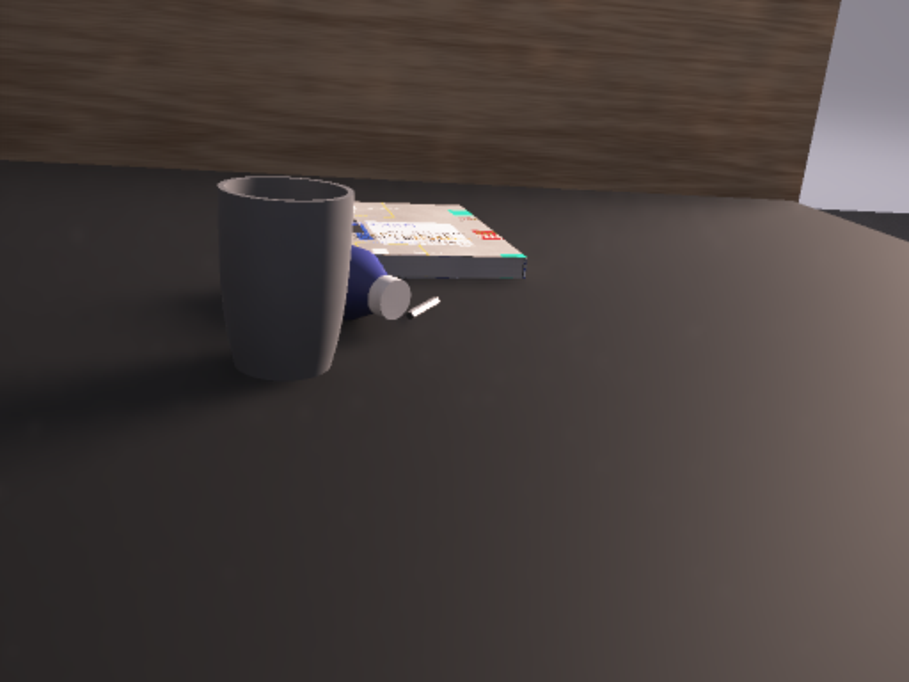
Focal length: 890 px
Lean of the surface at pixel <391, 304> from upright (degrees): 1
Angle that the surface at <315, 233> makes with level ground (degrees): 89
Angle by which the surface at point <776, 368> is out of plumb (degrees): 90
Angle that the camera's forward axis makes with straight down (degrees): 71
